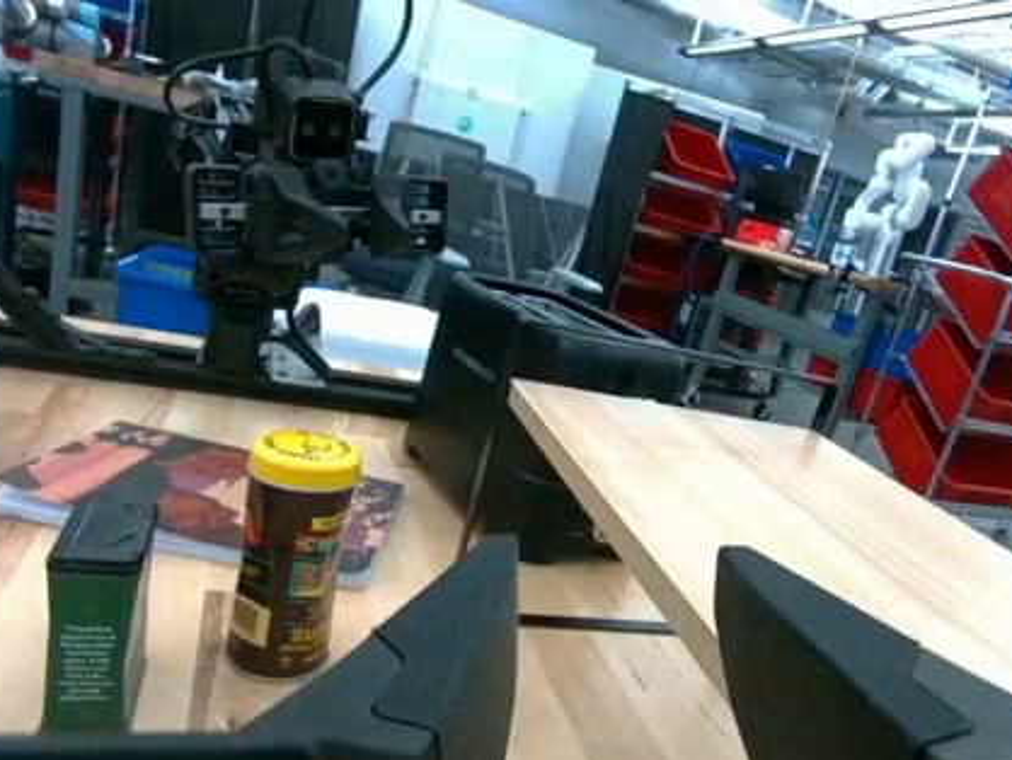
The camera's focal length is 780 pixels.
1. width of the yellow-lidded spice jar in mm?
Approx. 40 millimetres.
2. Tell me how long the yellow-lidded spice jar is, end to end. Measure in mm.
Approx. 116 millimetres.
